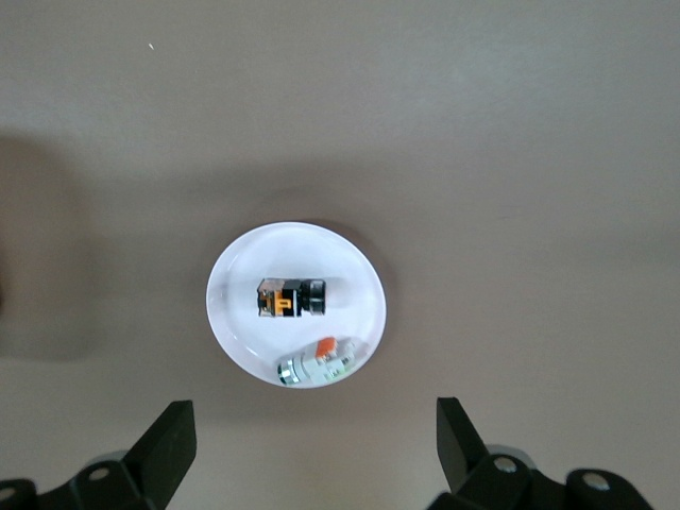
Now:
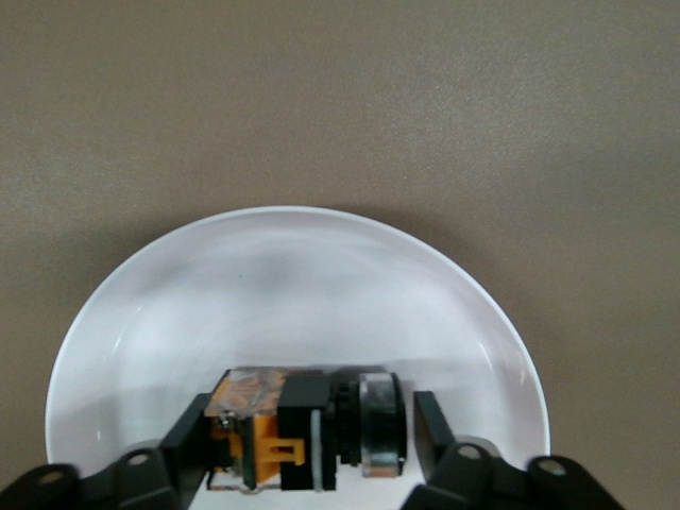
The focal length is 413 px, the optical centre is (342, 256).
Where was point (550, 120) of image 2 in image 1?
[390, 193]
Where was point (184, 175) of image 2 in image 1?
[256, 205]
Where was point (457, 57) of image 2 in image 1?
[357, 169]
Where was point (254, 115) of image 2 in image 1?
[283, 185]
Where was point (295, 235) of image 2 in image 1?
[296, 230]
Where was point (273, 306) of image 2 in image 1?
[287, 254]
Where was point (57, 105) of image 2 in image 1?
[209, 176]
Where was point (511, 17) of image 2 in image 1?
[376, 157]
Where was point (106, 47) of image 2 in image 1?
[229, 157]
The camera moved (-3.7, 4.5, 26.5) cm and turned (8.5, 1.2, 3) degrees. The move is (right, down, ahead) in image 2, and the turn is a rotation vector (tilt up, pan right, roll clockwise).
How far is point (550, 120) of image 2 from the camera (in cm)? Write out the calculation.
Same point in image 1: (390, 193)
Lens distortion: small
Without the rotation = (390, 193) rotated by (-8.5, -1.2, -3) degrees = (379, 253)
Shift in x = 379 − 550 = -171 px
Pixels from centre = 379 − 342 = 37 px
Depth = (focal length × move right − pixels from centre × move ahead) ÷ shift = (413 × (-3.7) − 37 × 26.5) ÷ (-171) = (-1528.1 − 980.5) ÷ (-171) = -2508.6 ÷ (-171) = 14.7 cm
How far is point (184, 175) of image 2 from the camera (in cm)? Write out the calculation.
Same point in image 1: (256, 205)
Lens distortion: small
Without the rotation = (256, 205) rotated by (-8.5, -1.2, -3) degrees = (247, 271)
Shift in y = 271 − 175 = 96 px
Pixels from centre = 271 − 256 = 15 px
Depth = (focal length × move down − pixels from centre × move ahead) ÷ shift = (413 × 4.5 − 15 × 26.5) ÷ 96 = (1858.5 − 397.5) ÷ 96 = 1461 ÷ 96 = 15.2 cm
